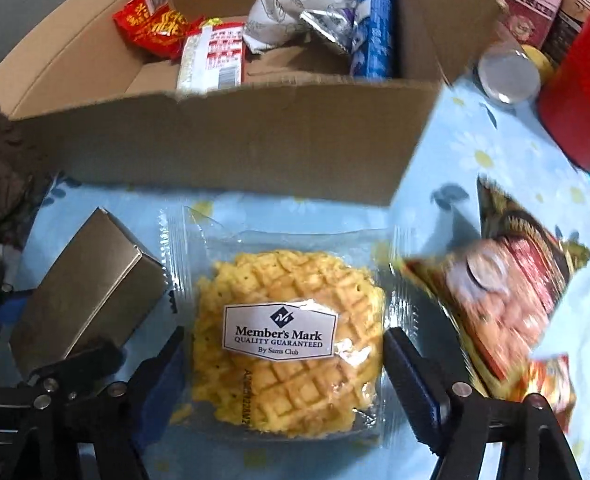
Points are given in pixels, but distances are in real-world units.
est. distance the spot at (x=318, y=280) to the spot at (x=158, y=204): 4.5 inches
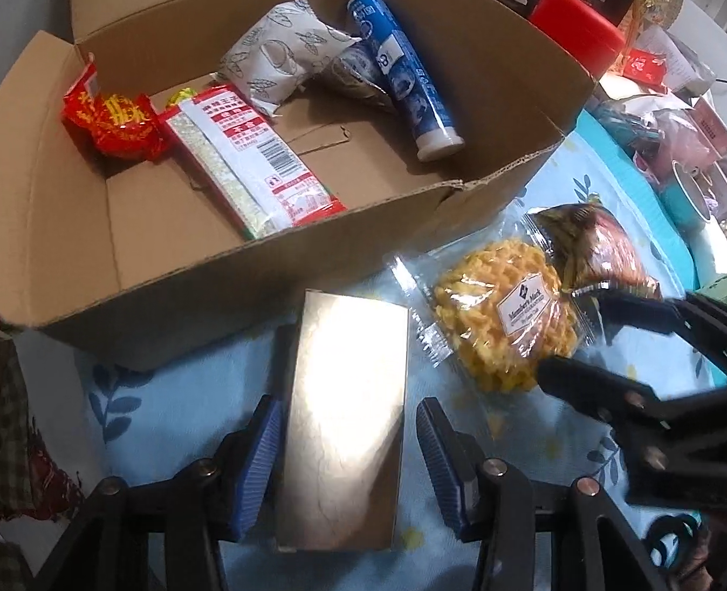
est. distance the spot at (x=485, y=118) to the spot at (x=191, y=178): 7.2 inches
